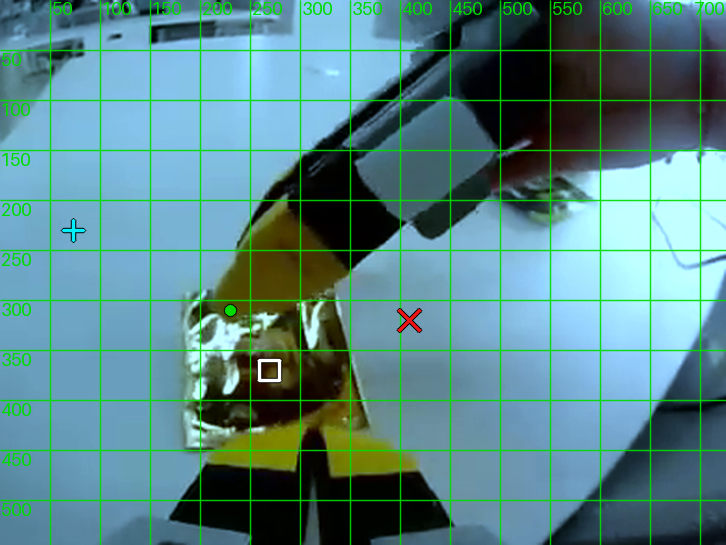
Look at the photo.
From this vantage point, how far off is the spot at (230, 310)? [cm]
approx. 12.9 centimeters
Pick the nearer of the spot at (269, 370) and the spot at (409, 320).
the spot at (269, 370)
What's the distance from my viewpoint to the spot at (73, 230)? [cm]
approx. 18.8 centimeters
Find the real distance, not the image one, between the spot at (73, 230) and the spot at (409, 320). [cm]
approx. 19.8 centimeters
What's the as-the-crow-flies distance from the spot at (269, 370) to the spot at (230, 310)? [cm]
approx. 2.9 centimeters
